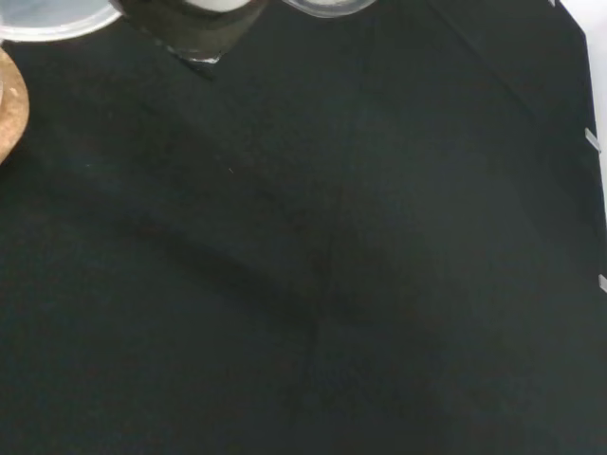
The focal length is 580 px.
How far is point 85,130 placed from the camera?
1.114 feet

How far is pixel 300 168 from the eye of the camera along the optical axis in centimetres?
45.3

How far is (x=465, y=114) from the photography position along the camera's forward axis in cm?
66.4

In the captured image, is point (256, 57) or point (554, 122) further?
point (554, 122)

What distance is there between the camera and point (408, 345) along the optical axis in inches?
18.83

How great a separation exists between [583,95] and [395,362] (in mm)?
702

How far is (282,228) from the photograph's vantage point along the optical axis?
1.382ft

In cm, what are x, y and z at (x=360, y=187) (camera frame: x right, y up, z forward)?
(4.7, 3.6, 49.7)

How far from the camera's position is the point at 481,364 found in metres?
0.540

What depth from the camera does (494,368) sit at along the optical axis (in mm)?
552

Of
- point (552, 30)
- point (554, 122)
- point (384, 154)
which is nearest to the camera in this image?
point (384, 154)

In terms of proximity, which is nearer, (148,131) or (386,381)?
(148,131)

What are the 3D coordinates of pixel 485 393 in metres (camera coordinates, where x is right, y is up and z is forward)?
(0.162, -0.151, 0.531)

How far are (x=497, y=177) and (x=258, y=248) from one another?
14.89 inches

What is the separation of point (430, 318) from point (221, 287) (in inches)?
8.55

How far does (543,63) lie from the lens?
34.46 inches

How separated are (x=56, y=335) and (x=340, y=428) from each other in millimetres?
204

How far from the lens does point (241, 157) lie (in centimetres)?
41.4

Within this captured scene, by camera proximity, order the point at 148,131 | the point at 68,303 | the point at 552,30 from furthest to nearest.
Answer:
the point at 552,30 → the point at 148,131 → the point at 68,303

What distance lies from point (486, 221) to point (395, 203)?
151 millimetres

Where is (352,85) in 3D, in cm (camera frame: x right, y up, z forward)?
(4.2, 13.1, 53.2)

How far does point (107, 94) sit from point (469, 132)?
429 millimetres

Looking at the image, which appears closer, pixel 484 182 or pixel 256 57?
pixel 256 57
